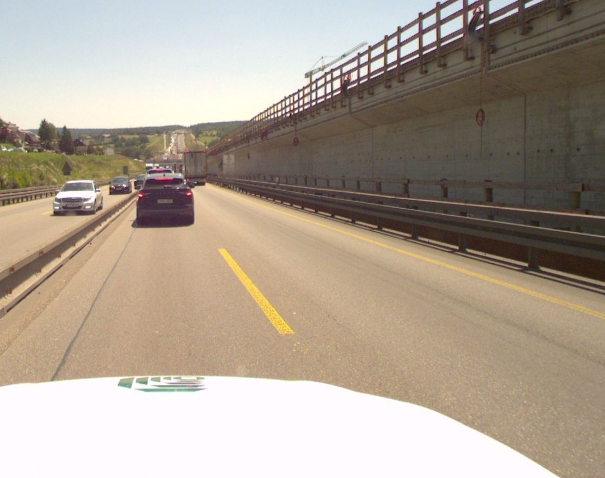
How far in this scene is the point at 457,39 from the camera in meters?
15.9

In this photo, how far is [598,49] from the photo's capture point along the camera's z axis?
1189 centimetres

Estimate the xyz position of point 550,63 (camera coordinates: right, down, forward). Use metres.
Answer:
(5.08, -3.83, 13.10)

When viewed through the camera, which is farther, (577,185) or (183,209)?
(183,209)

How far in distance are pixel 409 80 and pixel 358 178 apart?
508 centimetres

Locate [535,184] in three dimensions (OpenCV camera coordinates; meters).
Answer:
(4.50, -1.19, 12.67)

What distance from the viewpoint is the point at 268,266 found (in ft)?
29.7

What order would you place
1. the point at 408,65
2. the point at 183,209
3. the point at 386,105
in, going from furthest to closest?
the point at 386,105 > the point at 408,65 > the point at 183,209

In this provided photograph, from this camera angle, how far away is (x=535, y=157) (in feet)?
49.4

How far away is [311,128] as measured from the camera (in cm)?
3077

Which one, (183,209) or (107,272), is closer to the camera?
(107,272)

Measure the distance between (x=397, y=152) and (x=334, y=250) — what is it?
12487 millimetres

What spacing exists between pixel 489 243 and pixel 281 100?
2639cm

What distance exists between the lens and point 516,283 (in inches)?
330

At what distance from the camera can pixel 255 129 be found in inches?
1879

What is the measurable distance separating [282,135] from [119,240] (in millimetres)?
26787

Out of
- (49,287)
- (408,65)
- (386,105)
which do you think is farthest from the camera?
(386,105)

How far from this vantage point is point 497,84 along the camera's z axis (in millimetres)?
15291

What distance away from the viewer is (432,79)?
17252mm

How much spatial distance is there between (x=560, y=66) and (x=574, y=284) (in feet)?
21.6

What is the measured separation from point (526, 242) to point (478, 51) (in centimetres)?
742

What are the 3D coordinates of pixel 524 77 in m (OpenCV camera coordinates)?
(4.98, -3.86, 14.22)
